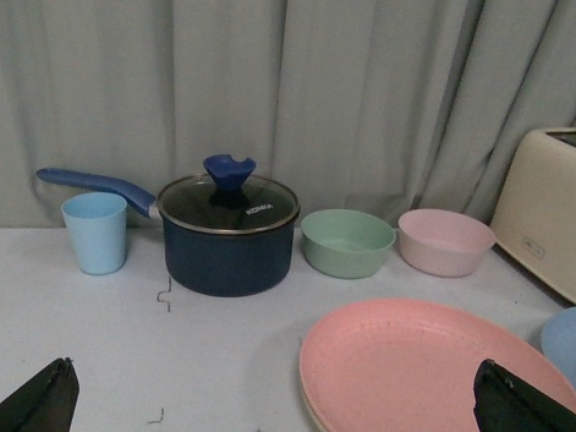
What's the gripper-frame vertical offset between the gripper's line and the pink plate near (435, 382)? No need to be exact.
down by 25 cm
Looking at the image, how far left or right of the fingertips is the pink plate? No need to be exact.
right by 19 cm
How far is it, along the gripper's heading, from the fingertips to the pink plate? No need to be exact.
around 25 cm
